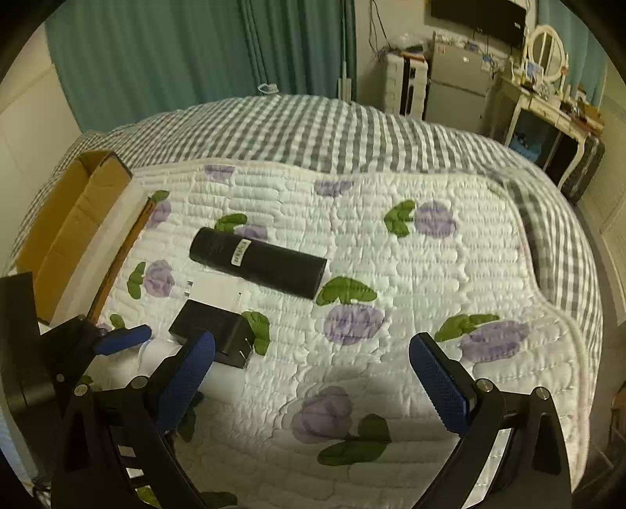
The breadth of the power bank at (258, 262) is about 4.0 cm.
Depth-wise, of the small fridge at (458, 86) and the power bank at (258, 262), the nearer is the power bank.
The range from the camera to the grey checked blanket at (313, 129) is 29.5 cm.
